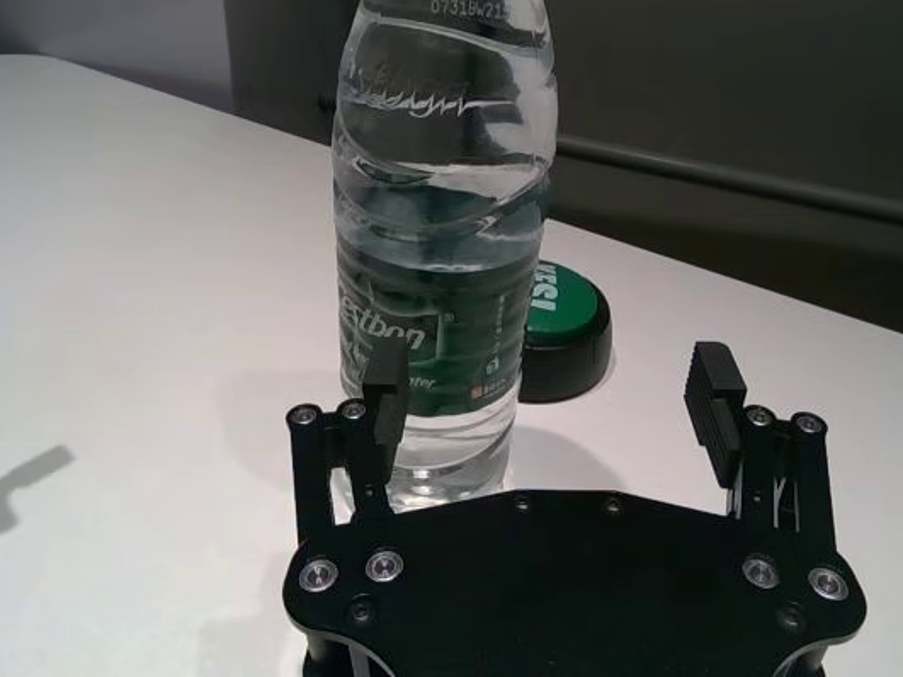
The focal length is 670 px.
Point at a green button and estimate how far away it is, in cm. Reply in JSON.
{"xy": [563, 298], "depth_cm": 31.9}
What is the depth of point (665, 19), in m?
0.812
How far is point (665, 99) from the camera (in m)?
0.866
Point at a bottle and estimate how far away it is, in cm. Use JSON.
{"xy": [446, 111], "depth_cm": 13.9}
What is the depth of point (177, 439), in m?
0.277
